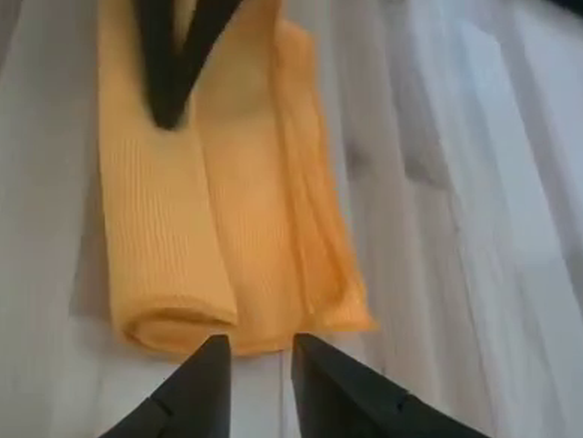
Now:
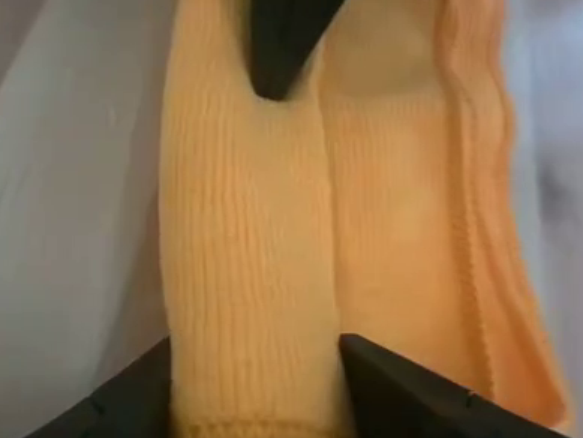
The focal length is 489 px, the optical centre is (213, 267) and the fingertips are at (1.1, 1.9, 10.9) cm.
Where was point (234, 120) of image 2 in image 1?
[144, 147]
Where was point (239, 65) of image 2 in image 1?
[143, 111]
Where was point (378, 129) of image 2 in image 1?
[231, 135]
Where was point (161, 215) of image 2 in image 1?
[104, 209]
